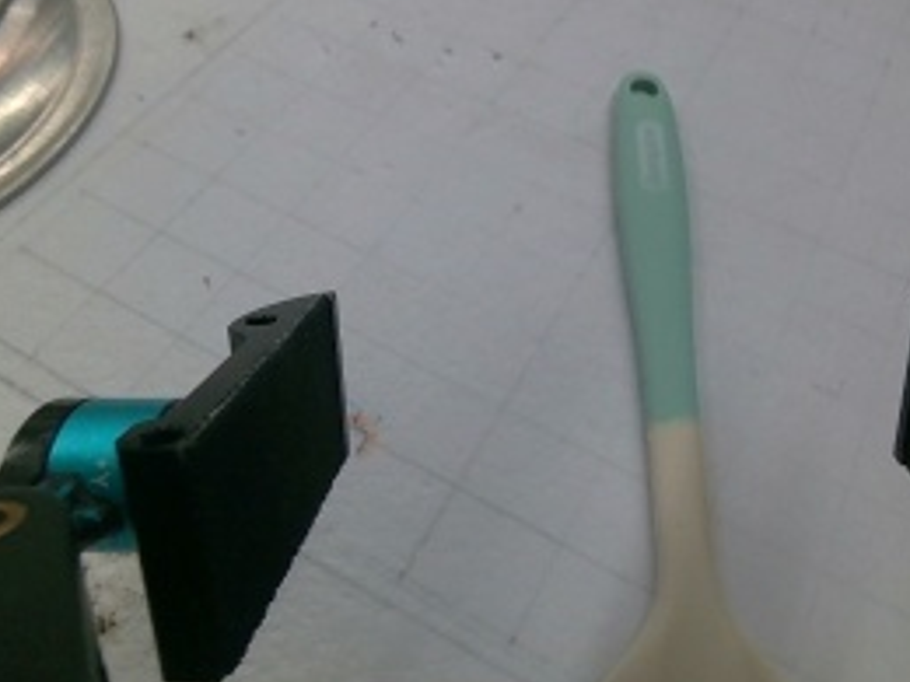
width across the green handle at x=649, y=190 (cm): 1.6
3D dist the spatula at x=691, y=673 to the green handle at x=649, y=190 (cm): 11.0
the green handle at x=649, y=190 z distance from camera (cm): 19.2
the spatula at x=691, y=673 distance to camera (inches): 5.3
